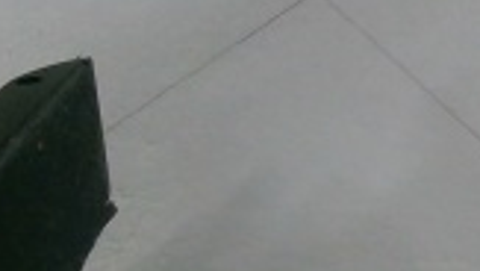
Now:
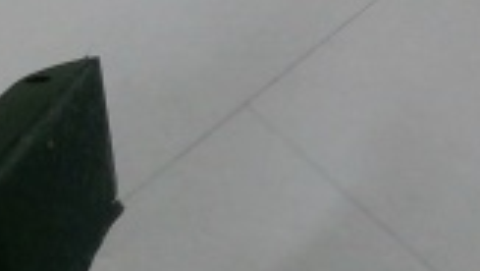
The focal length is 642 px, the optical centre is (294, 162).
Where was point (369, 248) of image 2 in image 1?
[456, 155]
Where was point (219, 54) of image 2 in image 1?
out of view
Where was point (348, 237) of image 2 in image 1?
[432, 141]
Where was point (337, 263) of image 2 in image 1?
[418, 168]
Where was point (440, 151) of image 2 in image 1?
out of view
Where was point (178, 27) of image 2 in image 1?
out of view
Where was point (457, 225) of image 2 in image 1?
out of view
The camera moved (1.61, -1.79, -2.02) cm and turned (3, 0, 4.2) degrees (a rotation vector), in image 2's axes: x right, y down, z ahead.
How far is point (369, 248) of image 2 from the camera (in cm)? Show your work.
Match in image 1: (456, 155)
Lens distortion: small
Corrected for the turn = (456, 155) rotated by (-3, 0, -4.2) degrees = (456, 177)
Parallax in x = 456 - 369 = 87 px
Pixels from centre = 456 - 294 = 162 px
Depth = (focal length × move right - pixels from centre × move ahead) / parallax = (642 × 1.61 - 162 × (-2.02)) / 87 = (1033.62 - (-327.24)) / 87 = 1360.86 / 87 = 15.6 cm
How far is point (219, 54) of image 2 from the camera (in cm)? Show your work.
Match in image 1: out of view, so can't triangulate
Estimated depth ≈ 18.6 cm
